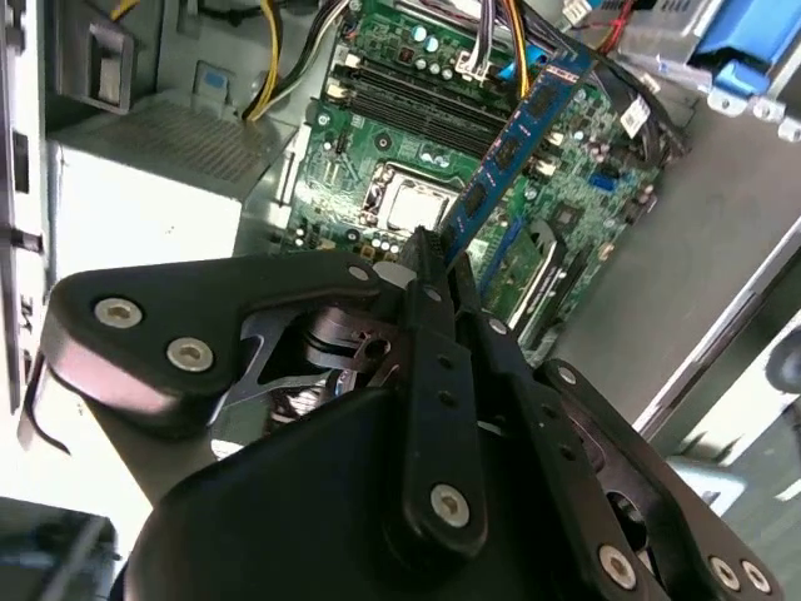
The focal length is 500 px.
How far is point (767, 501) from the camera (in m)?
0.566
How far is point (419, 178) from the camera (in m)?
0.353
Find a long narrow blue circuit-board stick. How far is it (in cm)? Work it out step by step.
Location: (552, 90)
Opposite edges: (443, 249), (579, 51)
Size in the image = √((579 - 443)² + (249 - 51)²) = 240 px
True size ≈ 6.8 cm
Distance from the camera = focal length × true size / size in the image = 500 × 6.8 / 240 = 14.2 cm
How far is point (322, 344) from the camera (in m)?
0.112
